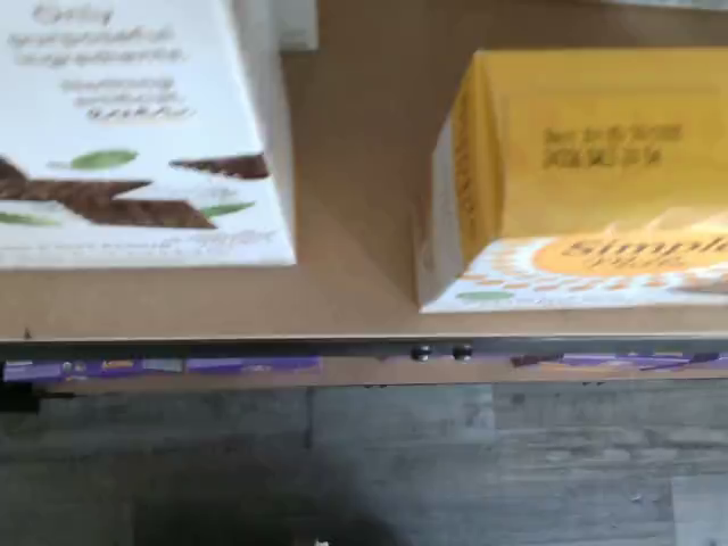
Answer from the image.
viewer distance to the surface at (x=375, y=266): 28.6 centimeters
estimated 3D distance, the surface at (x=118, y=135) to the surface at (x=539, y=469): 96.4 centimeters
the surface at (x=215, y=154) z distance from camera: 15.3 centimeters
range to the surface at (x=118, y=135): 13.9 centimeters
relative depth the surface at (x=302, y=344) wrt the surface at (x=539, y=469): -70.3 centimeters
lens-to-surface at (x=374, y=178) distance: 29.2 centimeters
